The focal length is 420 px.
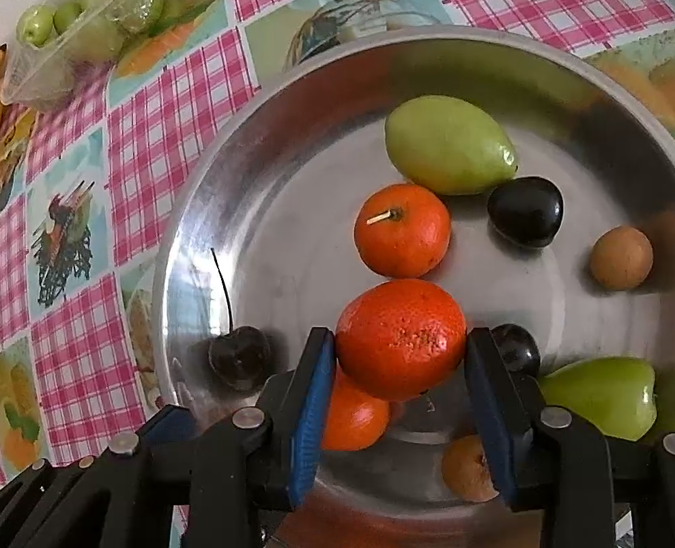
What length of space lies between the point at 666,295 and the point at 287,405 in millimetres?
141

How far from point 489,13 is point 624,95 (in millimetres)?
96

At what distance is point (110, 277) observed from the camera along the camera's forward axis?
0.235m

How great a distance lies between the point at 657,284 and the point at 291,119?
0.567ft

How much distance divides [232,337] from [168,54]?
210 mm

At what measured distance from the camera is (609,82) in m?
0.124

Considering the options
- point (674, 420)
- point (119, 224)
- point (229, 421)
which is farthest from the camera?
point (119, 224)

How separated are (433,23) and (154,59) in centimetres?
20.1

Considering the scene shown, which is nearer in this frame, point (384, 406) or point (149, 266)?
point (384, 406)

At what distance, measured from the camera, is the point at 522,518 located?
0.132 m

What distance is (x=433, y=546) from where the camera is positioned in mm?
138

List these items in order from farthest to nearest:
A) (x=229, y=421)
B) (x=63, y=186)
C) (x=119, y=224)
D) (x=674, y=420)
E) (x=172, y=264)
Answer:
(x=63, y=186)
(x=119, y=224)
(x=172, y=264)
(x=674, y=420)
(x=229, y=421)

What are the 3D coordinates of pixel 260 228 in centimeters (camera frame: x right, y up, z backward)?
(-3.7, 2.1, -19.8)

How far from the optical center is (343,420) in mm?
146

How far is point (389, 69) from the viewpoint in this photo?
16.8 centimetres

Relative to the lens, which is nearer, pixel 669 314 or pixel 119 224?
pixel 669 314

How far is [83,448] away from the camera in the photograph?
0.227m

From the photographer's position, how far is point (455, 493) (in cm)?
13.5

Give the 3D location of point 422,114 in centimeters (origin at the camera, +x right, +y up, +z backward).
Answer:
(3.1, 6.0, -14.7)

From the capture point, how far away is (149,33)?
0.274m

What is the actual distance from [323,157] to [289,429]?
0.460 feet

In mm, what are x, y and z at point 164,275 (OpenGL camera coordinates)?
(-78, -2, -178)

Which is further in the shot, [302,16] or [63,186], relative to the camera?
[63,186]
